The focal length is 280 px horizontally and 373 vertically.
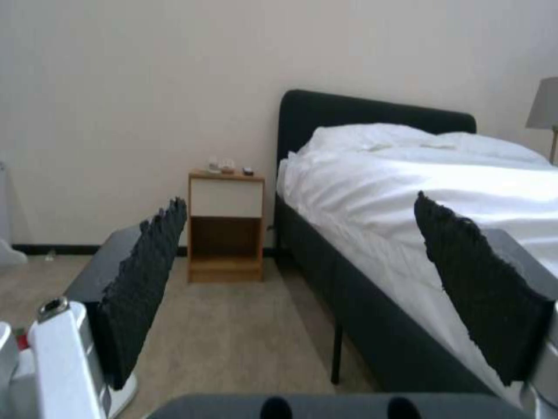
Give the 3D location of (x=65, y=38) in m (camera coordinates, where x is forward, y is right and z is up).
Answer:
(1.511, -1.150, 0.696)

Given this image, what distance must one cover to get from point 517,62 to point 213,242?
94.12 inches

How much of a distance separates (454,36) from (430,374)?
6.737 feet

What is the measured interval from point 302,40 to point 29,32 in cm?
148.3

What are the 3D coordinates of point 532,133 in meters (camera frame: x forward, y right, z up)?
(2.210, 1.992, 0.456)

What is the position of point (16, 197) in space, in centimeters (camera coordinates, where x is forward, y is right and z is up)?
(157.1, -146.6, 5.5)

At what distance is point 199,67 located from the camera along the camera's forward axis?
1.662 m

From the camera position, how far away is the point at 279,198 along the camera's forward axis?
168.1 centimetres

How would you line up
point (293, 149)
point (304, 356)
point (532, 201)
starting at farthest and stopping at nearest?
point (293, 149), point (304, 356), point (532, 201)

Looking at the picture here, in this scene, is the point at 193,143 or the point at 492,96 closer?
the point at 193,143

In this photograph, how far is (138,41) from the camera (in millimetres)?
1580

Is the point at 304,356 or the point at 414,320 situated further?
the point at 304,356

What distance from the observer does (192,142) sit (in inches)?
67.37

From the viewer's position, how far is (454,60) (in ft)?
6.496

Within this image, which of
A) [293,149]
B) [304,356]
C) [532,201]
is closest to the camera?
[532,201]

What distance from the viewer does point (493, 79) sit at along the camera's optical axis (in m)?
2.064

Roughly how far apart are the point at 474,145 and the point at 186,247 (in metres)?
1.756

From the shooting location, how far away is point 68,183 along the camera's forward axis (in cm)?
160.9

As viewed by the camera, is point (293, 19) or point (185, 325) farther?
point (293, 19)

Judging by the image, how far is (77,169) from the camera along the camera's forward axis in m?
1.608

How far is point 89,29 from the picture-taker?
152.6 cm

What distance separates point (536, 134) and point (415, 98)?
3.672 ft

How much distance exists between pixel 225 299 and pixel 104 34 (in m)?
1.277
